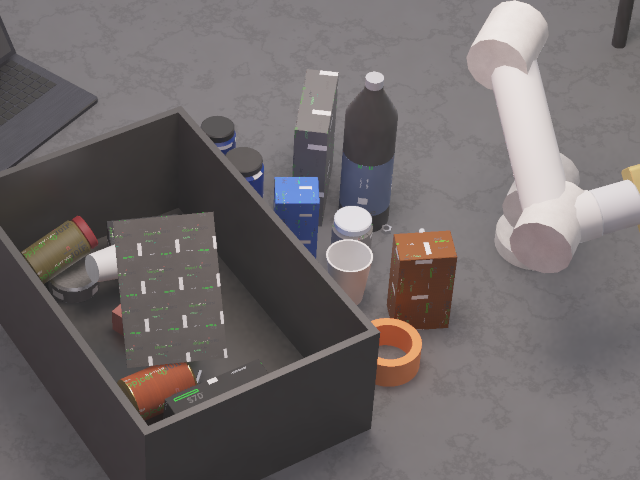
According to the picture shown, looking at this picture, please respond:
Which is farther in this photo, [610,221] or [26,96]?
[26,96]

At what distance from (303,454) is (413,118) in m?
0.844

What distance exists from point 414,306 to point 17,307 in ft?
2.095

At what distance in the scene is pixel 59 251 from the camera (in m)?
3.276

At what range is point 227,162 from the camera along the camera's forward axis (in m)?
3.269

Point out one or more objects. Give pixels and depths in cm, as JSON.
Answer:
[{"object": "book", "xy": [170, 289], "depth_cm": 313.3}, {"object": "can", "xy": [73, 284], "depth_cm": 330.9}]

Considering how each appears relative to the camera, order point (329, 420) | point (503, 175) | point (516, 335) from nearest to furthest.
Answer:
point (329, 420) → point (516, 335) → point (503, 175)

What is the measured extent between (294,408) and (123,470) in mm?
270

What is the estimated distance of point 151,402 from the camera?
10.191 ft

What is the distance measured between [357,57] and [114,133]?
685 mm

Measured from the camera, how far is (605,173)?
3624mm

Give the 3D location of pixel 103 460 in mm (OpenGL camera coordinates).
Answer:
(-328, -335, -3061)

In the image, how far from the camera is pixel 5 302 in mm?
3219

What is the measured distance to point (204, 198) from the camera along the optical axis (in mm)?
3387

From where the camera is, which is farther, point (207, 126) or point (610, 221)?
point (207, 126)

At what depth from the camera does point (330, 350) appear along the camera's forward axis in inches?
117.33

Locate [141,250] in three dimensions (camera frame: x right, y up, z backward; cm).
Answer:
(-27.7, -1.6, -312.7)

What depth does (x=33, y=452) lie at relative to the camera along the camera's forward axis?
10.165ft
